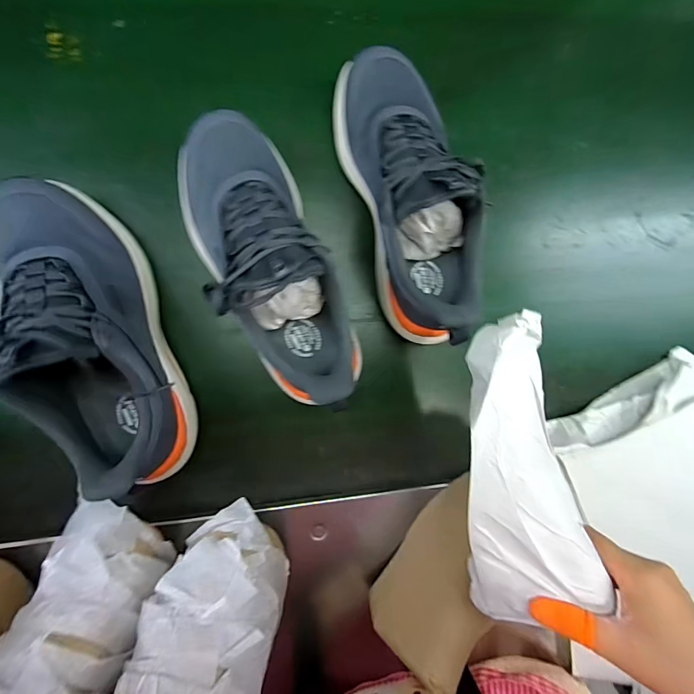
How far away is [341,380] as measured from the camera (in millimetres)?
372

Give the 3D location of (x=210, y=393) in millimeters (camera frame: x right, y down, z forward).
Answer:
(-154, 51, 465)

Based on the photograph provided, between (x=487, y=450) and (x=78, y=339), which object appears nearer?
(x=487, y=450)

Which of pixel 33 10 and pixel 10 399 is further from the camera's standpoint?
pixel 33 10

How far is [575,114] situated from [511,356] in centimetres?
45.1

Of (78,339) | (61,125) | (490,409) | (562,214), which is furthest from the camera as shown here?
(562,214)

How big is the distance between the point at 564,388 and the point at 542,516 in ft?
0.94

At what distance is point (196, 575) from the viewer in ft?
1.13

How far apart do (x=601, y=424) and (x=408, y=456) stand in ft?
0.76

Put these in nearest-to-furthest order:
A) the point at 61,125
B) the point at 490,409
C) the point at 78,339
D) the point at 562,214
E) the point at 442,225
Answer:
1. the point at 490,409
2. the point at 78,339
3. the point at 442,225
4. the point at 61,125
5. the point at 562,214

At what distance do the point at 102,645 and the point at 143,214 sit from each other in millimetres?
404

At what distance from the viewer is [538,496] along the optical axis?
271 millimetres

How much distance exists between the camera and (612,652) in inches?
10.67

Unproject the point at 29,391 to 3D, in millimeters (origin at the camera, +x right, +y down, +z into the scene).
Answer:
(-268, 37, 349)

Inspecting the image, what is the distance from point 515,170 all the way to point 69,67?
536 mm

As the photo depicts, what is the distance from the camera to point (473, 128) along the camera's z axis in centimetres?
50.3

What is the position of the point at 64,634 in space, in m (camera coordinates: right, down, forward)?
(-0.207, 0.210, 0.311)

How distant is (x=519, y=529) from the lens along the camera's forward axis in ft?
0.91

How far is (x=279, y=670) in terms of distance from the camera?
1.610 ft

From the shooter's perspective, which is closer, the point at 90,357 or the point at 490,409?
the point at 490,409

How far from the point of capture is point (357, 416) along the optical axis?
496 mm

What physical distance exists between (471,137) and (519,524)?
17.58 inches

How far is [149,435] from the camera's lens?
0.36 metres
